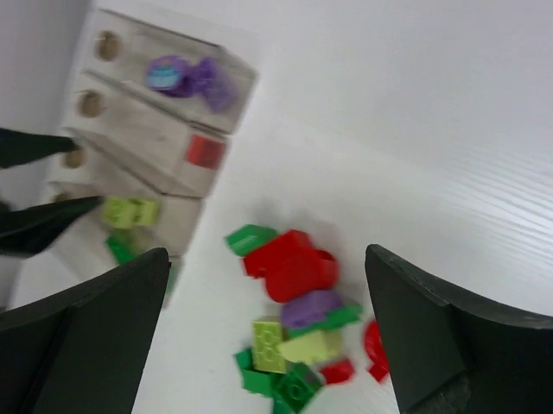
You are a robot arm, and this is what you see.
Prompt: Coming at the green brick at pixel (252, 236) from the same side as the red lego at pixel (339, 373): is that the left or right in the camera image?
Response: right

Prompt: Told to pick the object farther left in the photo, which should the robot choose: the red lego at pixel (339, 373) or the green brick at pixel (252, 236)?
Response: the green brick

